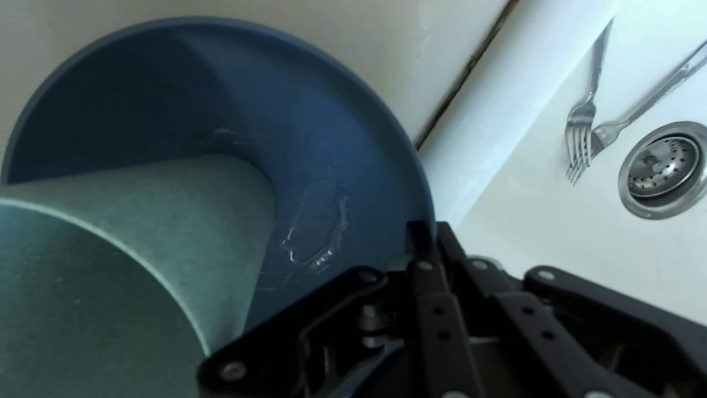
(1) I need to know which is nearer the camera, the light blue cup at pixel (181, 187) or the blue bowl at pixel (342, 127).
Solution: The light blue cup
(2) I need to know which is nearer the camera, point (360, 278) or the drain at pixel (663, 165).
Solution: Point (360, 278)
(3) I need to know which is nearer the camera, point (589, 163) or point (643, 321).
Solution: Point (643, 321)
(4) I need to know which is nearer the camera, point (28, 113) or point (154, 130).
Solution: Point (28, 113)
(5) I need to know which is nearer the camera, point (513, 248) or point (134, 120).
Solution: Point (134, 120)
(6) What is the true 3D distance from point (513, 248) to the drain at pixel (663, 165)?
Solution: Approximately 194 mm
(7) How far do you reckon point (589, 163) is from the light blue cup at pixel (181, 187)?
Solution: Approximately 416 mm
